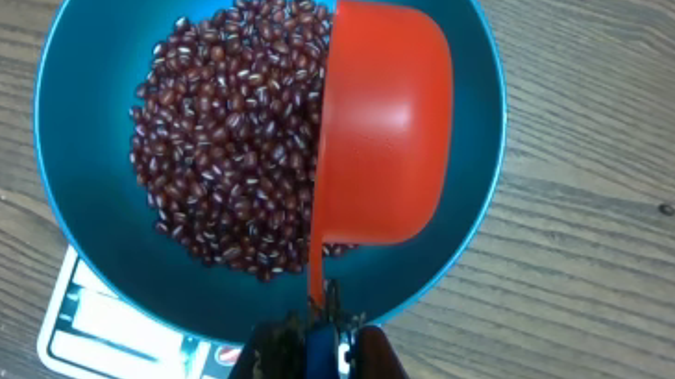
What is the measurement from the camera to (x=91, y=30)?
223 mm

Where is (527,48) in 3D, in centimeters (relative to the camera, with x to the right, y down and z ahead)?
(10.3, -7.6, 31.8)

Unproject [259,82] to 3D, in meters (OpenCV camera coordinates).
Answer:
(-0.033, -0.046, 0.255)

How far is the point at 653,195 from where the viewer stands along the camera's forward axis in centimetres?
32.3

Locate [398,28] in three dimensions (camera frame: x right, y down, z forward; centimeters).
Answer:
(1.4, -3.8, 13.8)

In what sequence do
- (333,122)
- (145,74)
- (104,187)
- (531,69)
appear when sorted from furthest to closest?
(531,69), (145,74), (104,187), (333,122)

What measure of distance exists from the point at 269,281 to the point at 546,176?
0.159m

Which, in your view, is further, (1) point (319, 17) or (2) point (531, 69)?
(2) point (531, 69)

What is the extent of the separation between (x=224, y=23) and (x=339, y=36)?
146 mm

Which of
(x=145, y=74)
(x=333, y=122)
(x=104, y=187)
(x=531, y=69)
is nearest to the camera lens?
(x=333, y=122)

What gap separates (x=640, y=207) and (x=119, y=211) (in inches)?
10.36

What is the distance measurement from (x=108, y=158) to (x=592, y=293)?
0.251m

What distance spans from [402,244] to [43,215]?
0.605ft

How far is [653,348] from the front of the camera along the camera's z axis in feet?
1.064

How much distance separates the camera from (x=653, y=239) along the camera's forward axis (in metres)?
0.323

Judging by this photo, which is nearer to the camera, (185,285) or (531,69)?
(185,285)

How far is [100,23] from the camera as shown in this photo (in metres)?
0.225

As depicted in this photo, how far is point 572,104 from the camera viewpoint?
320 mm

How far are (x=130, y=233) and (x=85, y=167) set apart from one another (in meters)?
0.031

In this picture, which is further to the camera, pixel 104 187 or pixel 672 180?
pixel 672 180

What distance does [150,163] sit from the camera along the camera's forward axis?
0.845 ft

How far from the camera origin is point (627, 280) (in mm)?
323

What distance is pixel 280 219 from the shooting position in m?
0.255
